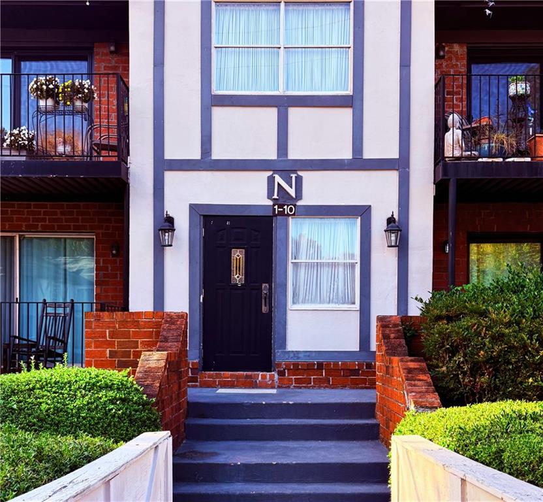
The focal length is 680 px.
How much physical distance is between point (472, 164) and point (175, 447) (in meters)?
4.52

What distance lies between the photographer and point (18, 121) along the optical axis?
30.3 feet

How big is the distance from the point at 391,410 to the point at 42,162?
479cm

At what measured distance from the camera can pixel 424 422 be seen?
4.60 meters

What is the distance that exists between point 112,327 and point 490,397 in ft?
11.2

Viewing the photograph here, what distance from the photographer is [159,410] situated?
5387mm

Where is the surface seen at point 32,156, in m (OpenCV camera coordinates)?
(-2.80, -1.10, 8.01)

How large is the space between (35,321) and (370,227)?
4741mm

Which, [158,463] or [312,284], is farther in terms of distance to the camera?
[312,284]

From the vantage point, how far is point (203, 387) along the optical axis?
794 centimetres

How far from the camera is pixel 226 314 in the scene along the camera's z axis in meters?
8.16

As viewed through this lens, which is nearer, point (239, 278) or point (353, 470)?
point (353, 470)

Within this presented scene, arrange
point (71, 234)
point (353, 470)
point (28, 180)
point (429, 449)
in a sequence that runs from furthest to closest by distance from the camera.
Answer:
point (71, 234) > point (28, 180) > point (353, 470) > point (429, 449)

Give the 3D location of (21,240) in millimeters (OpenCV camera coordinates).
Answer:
(-3466, -140, 9492)

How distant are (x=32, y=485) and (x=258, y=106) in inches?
232

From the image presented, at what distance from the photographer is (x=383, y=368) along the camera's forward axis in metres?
6.29

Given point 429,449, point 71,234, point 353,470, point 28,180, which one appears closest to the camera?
point 429,449

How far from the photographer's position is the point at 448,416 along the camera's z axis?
4496 millimetres

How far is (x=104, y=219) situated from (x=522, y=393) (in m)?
6.12

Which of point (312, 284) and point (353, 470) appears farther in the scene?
point (312, 284)

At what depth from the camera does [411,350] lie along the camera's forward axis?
6.49 metres

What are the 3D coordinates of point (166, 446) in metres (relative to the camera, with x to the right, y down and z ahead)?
(-0.69, 1.28, 4.49)

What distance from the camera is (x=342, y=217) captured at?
8.22 m
